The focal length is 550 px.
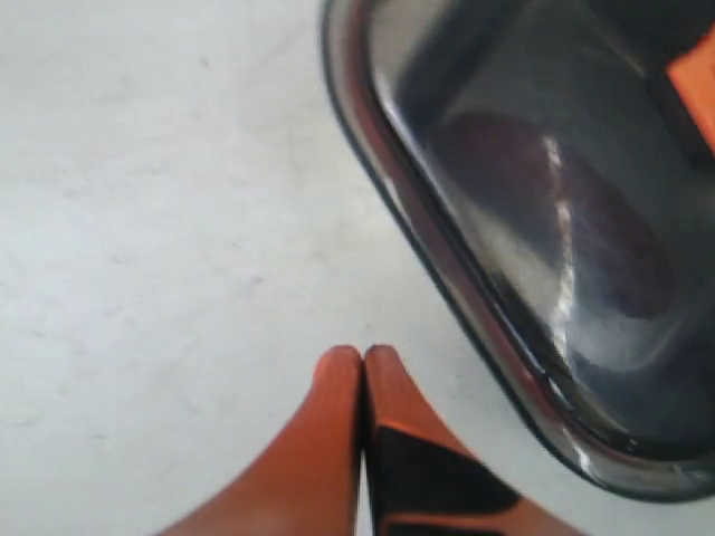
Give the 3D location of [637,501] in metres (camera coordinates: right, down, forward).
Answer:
(0.106, 0.098, 0.209)

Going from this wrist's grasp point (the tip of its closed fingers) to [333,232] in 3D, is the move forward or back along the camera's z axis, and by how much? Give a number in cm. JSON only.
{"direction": "forward", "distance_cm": 8.4}

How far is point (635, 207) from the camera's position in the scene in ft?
0.682

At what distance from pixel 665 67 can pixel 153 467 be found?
9.41 inches

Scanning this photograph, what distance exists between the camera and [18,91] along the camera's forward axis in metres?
0.196

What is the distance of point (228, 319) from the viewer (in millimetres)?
202

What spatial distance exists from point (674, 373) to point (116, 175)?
216 millimetres

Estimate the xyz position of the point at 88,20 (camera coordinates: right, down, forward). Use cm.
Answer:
(-9.5, -7.9, 19.7)

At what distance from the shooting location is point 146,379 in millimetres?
200

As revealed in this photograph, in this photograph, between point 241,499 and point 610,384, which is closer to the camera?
point 241,499

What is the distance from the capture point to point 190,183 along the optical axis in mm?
200

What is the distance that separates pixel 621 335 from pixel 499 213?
0.064 meters

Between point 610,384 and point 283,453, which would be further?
point 610,384

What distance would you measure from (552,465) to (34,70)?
23.7 cm

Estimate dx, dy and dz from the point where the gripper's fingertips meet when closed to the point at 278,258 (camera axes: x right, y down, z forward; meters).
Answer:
(-0.030, -0.026, 0.083)

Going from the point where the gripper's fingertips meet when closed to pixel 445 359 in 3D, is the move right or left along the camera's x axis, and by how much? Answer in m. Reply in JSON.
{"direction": "right", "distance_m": 0.032}

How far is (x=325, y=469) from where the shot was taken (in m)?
0.072

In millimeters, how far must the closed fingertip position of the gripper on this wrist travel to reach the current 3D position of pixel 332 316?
85

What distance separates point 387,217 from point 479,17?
0.268 ft

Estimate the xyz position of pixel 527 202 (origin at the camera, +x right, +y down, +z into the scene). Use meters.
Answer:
(0.064, -0.015, 0.206)

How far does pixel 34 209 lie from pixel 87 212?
18 millimetres

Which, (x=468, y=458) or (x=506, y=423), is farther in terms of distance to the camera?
(x=506, y=423)

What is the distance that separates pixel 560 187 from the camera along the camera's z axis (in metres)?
0.206

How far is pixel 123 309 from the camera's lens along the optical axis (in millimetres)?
199

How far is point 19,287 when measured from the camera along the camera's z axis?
19.7cm
